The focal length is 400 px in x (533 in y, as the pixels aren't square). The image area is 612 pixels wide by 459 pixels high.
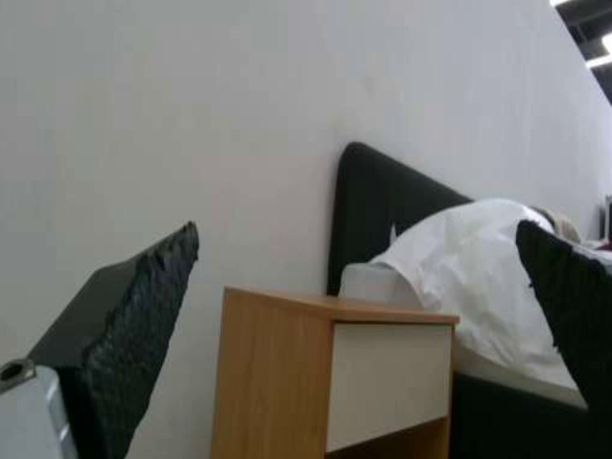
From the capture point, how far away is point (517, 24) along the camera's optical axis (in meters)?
2.002

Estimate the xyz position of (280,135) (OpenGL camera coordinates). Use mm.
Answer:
(-68, 194, -1093)

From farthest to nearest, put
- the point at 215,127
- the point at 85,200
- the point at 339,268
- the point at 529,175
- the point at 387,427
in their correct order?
the point at 529,175
the point at 339,268
the point at 215,127
the point at 85,200
the point at 387,427

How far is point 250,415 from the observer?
0.670m

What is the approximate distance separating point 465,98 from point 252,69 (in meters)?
1.063

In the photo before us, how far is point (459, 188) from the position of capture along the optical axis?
1665 mm

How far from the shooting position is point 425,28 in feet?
4.921

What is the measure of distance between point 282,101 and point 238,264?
35.9 centimetres

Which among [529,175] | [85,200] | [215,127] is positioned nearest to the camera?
[85,200]

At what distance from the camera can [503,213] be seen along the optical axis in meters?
1.041

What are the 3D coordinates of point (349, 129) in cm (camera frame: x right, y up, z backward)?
(13.9, 24.0, -125.6)

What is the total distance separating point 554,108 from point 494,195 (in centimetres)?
88.2

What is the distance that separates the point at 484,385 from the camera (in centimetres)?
80.3

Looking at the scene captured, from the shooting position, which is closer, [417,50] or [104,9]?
[104,9]

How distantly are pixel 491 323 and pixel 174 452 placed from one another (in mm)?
745

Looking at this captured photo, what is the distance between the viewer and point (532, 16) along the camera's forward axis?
2.125 m

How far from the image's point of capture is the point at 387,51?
53.79 inches

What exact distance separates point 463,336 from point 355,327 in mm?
378

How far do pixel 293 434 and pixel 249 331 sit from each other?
6.30 inches

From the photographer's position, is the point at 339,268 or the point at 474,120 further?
the point at 474,120

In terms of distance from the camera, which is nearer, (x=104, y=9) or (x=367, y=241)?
(x=104, y=9)

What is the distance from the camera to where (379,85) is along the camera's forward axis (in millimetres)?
1342

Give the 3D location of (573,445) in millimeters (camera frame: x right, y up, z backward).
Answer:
(490, -297, -684)
